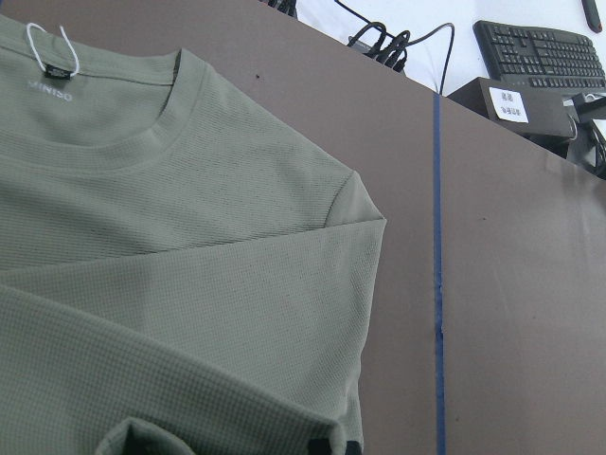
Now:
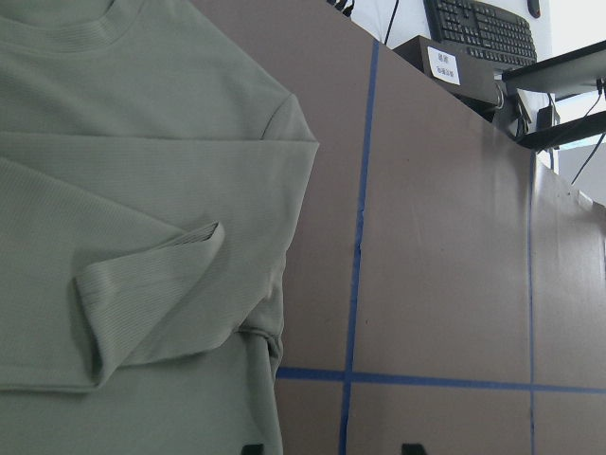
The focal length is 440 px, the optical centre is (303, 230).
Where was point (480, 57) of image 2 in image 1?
[544, 86]
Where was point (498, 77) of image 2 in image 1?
[567, 103]
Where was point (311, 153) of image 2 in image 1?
[379, 231]
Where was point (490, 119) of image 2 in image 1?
[565, 153]
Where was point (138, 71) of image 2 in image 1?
[192, 175]
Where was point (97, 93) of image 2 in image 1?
[151, 207]
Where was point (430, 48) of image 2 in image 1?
[492, 89]
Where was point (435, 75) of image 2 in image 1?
[500, 117]
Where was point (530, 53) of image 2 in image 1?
[597, 72]
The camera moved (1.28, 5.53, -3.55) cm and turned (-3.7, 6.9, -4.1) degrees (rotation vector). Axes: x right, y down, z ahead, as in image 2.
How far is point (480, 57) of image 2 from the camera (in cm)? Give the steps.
In image 1: (544, 86)
Lens distortion: small
With the camera's turn undone = (544, 86) rotated by (3.7, -6.9, 4.1) degrees = (493, 78)
Shift in y = 78 - 57 = 21 px
Pixels from centre = 78 - 230 = -152 px
Depth = (focal length · move down - pixels from centre · move ahead) / shift = (440 · 5.53 - (-152) · (-3.55)) / 21 = (2433.2 - 539.6) / 21 = 1893.6 / 21 = 90.2 cm
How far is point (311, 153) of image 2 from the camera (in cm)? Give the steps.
In image 1: (379, 231)
Lens distortion: small
With the camera's turn undone = (379, 231) rotated by (3.7, -6.9, 4.1) degrees = (326, 206)
Shift in y = 206 - 153 = 53 px
Pixels from centre = 206 - 230 = -24 px
Depth = (focal length · move down - pixels from centre · move ahead) / shift = (440 · 5.53 - (-24) · (-3.55)) / 53 = (2433.2 - 85.2) / 53 = 2348 / 53 = 44.3 cm
